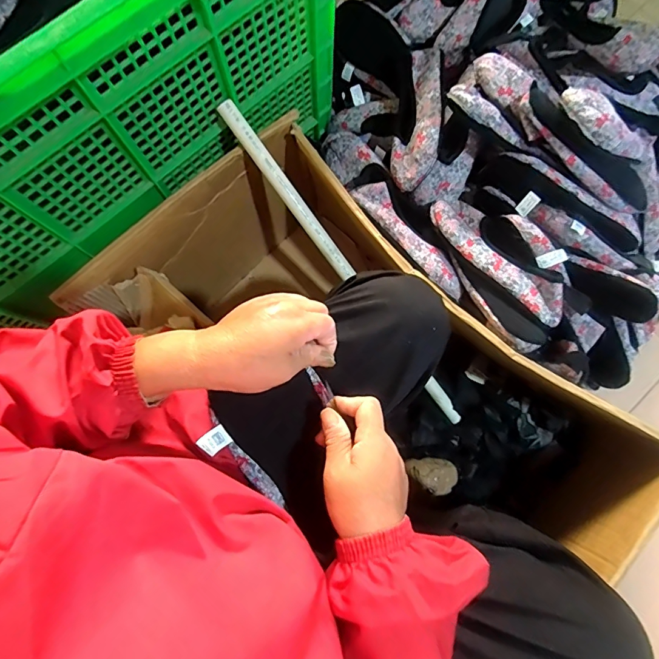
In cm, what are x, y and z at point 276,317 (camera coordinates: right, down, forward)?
(-4.4, -1.0, 34.7)

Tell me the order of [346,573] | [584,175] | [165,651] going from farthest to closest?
[584,175]
[346,573]
[165,651]

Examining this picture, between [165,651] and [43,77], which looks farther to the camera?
[43,77]

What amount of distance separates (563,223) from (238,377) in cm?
55.8

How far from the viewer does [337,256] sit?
66.8cm

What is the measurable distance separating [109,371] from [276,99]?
1.772ft

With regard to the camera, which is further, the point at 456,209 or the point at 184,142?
the point at 456,209

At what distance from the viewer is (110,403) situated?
312 mm

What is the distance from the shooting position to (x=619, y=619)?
15.79 inches

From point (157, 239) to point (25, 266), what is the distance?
6.75 inches

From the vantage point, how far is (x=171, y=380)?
329 millimetres

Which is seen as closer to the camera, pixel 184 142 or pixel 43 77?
pixel 43 77

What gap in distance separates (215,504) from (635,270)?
25.46 inches

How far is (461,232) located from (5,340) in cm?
58.3

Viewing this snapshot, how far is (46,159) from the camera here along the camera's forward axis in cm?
47.0

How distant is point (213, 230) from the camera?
2.428ft

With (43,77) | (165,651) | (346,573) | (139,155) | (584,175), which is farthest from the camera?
(584,175)

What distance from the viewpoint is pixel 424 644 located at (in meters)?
0.298

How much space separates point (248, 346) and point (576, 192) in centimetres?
58.6

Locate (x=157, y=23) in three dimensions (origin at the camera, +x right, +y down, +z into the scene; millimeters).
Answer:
(-179, -319, 441)

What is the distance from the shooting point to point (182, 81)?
1.707ft

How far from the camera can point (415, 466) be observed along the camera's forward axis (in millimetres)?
762

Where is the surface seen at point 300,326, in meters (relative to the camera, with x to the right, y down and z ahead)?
(-0.024, -0.003, 0.348)
